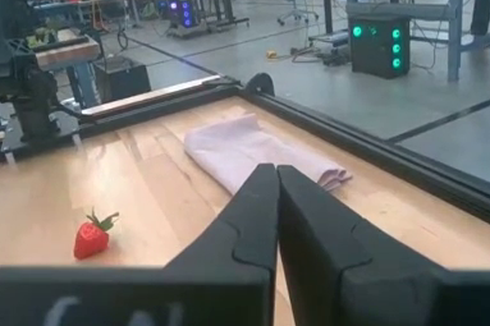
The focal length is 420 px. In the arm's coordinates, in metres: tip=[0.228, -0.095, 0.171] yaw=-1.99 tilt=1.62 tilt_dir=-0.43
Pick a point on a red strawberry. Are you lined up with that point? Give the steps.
Red strawberry: pixel (91, 235)
Spot straight below the gripper: below the picture
Gap right in the picture ≈ -0.177 m
Gap up in the picture ≈ 0.256 m
Picture right, in the arm's axes = (cos(yaw), sin(yaw)) = (cos(-1.99), sin(-1.99)) = (-0.407, -0.913)
Picture up, in the arm's axes = (-sin(yaw), cos(yaw)) = (0.913, -0.407)
Move = gap right × picture right + gap up × picture up = -0.177 × (-0.407, -0.913) + 0.256 × (0.913, -0.407) = (0.306, 0.057) m
New position = tip + move = (0.228, -0.095) + (0.306, 0.057) = (0.534, -0.038) m
Distance to move = √(0.306² + 0.057²) = 0.311 m
Lined up (within 0.02 m)? 0.311 ≥ 0.02, so no
